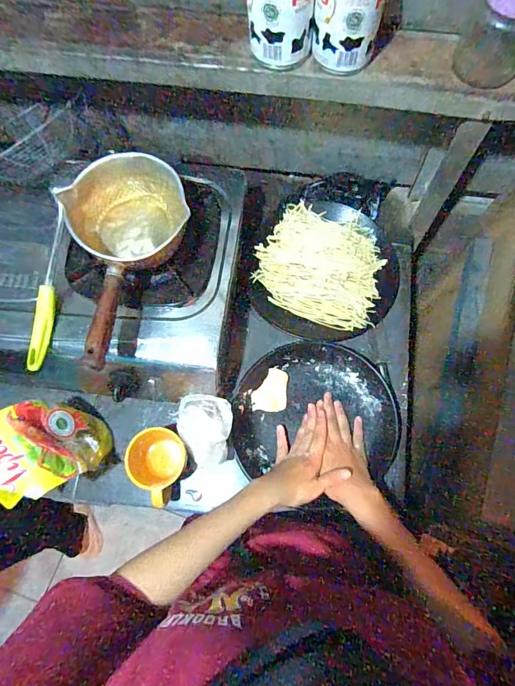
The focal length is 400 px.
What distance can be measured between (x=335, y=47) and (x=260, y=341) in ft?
1.33

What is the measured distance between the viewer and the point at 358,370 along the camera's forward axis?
2.074ft

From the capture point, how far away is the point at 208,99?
665mm

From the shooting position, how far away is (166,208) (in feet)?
1.94

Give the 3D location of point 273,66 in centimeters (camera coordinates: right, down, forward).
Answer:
(2.1, -32.7, 48.3)

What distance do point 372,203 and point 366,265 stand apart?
0.13 meters

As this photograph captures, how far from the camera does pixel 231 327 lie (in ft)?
2.23

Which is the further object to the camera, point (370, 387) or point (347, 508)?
point (370, 387)

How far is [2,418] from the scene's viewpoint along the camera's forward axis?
52.0cm

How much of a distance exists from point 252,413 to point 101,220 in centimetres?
36.6

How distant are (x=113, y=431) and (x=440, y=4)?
0.70m

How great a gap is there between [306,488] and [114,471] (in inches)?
12.39

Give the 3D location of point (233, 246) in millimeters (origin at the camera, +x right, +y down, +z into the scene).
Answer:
(-33, -142, 604)

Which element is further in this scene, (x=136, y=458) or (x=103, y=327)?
(x=136, y=458)

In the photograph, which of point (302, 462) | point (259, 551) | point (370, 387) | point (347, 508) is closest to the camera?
point (259, 551)

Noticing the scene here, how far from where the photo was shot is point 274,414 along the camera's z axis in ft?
2.06

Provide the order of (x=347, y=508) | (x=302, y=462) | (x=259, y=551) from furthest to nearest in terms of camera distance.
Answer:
(x=302, y=462)
(x=347, y=508)
(x=259, y=551)

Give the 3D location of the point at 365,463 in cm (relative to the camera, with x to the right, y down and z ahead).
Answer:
(16.2, 18.1, 57.3)

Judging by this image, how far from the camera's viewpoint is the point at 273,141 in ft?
2.31

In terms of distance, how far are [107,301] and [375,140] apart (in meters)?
0.53

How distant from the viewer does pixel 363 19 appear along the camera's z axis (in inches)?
16.45

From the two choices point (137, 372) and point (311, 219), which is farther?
point (311, 219)

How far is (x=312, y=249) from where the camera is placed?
0.69 m
